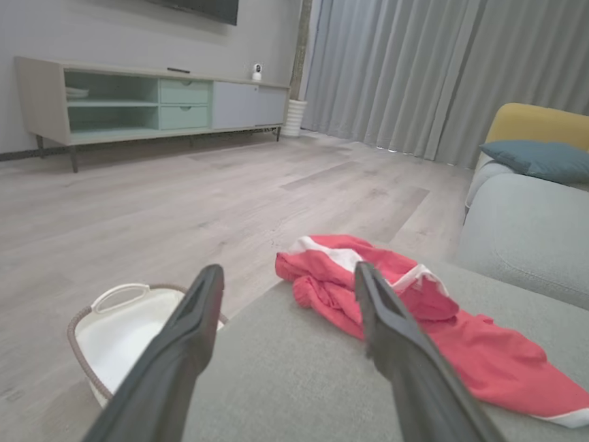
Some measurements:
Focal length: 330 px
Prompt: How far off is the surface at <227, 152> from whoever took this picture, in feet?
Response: 8.2

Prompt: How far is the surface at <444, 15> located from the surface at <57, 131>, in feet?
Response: 11.2

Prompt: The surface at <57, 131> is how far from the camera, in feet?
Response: 5.2

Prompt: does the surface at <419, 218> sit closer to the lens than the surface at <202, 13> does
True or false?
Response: true

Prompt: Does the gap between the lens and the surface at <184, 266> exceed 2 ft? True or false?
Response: true

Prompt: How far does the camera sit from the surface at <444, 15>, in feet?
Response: 10.7

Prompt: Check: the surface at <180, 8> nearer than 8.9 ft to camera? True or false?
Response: true

